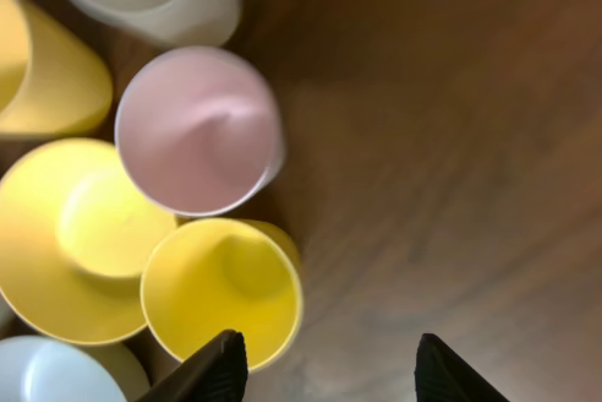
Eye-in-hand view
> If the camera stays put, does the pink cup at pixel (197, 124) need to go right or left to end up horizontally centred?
right
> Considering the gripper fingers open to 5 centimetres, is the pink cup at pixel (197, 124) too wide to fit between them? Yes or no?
yes
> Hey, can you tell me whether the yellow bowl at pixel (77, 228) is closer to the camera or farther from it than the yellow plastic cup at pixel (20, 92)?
farther
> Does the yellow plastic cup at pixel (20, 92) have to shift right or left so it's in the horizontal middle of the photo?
right
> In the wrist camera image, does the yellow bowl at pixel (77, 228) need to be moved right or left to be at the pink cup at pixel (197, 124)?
right
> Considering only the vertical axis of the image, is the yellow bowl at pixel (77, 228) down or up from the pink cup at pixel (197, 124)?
down
